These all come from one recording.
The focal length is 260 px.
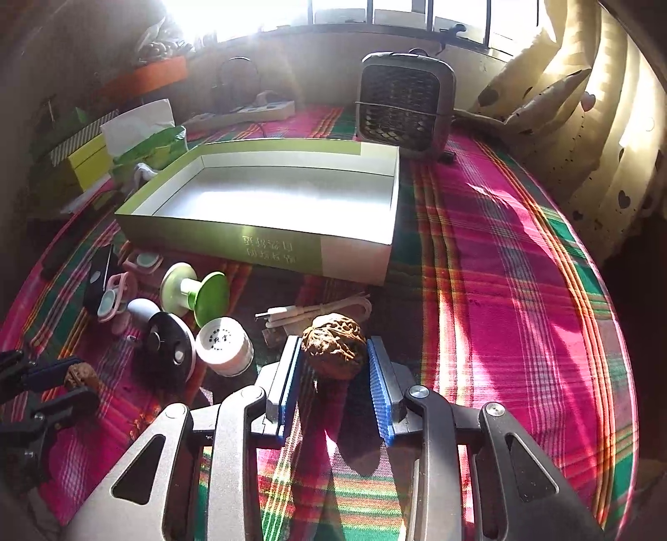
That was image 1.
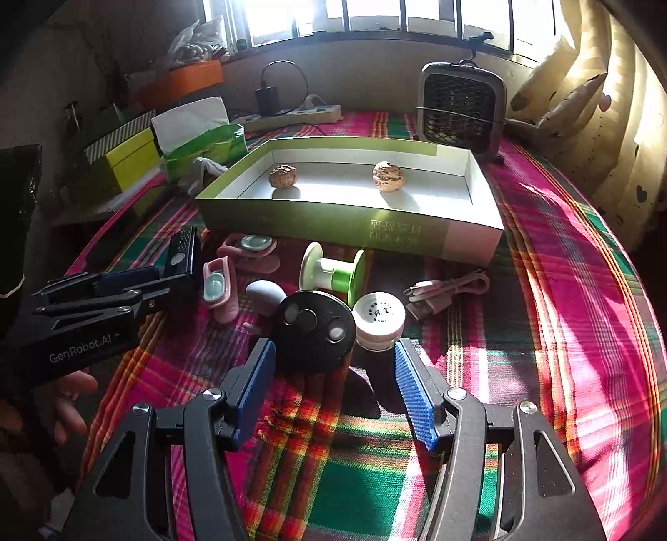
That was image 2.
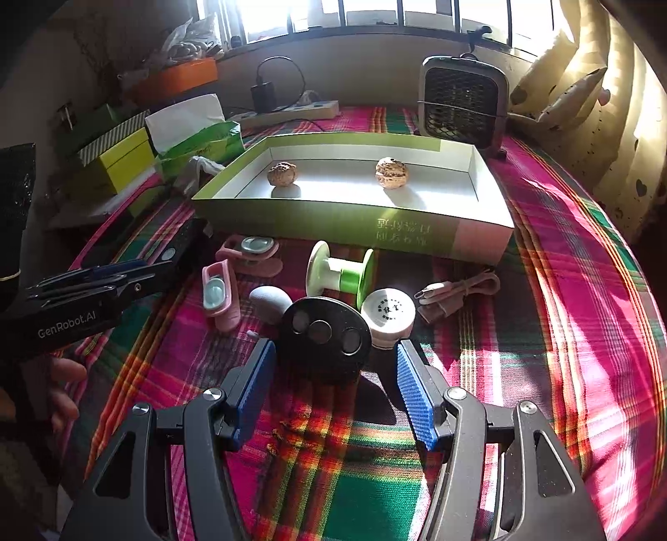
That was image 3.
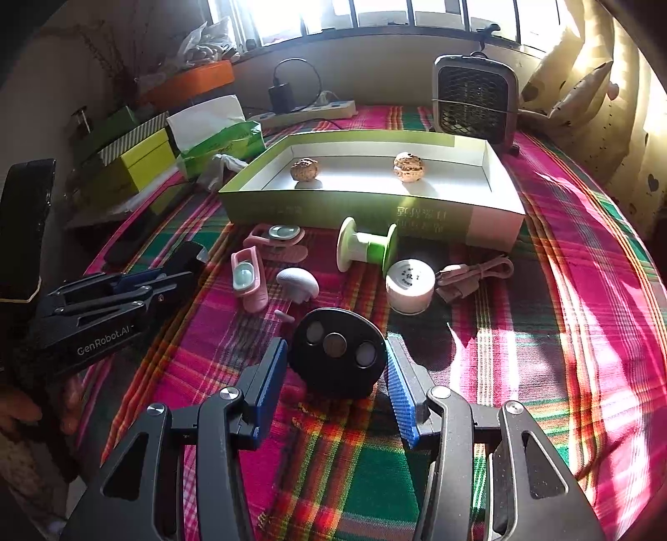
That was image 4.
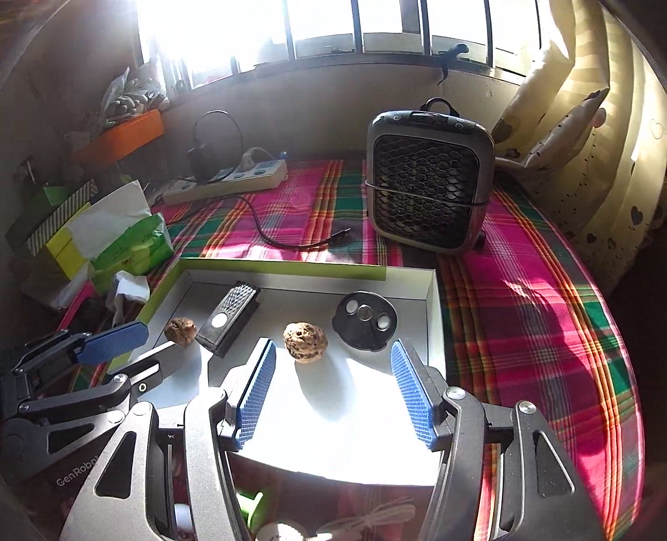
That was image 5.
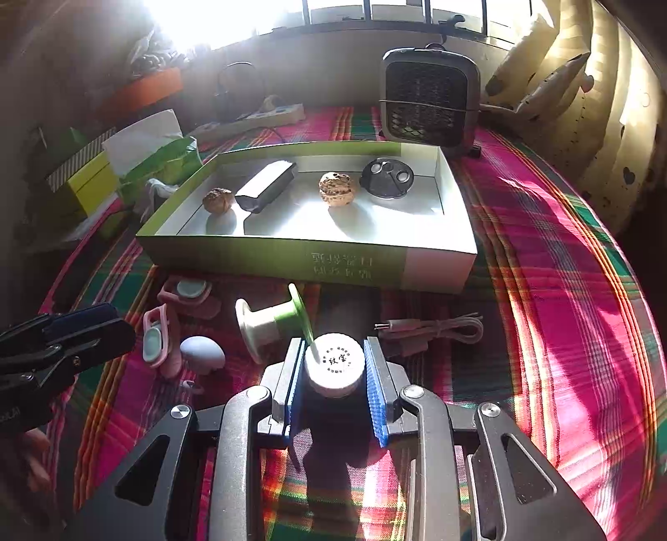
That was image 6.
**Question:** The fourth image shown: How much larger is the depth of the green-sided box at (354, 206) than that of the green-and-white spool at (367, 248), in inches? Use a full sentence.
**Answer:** The camera's distance to the green-sided box at (354, 206) is greater than its distance to the green-and-white spool at (367, 248) by 1.0 inches.

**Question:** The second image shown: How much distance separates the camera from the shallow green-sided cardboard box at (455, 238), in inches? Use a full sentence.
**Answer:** The photo places the shallow green-sided cardboard box at (455, 238) at a depth of 5.9 inches.

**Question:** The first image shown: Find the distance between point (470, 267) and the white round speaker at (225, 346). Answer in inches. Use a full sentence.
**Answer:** A straight line from point (470, 267) to the white round speaker at (225, 346) would be 6.4 inches long.

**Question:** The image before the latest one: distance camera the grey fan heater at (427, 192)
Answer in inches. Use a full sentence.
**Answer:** The distance between the lens and the grey fan heater at (427, 192) is 7.8 inches.

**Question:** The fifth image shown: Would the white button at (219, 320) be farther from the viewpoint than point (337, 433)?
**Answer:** Yes.

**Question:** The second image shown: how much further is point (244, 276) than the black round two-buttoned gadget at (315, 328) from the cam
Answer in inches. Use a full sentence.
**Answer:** The depth of point (244, 276) minus the depth of the black round two-buttoned gadget at (315, 328) comes out to 2.2 inches.

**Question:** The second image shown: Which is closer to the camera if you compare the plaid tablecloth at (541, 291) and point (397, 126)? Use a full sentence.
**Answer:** Looking at the plaid tablecloth at (541, 291) and point (397, 126), what sits nearer the lens is the plaid tablecloth at (541, 291).

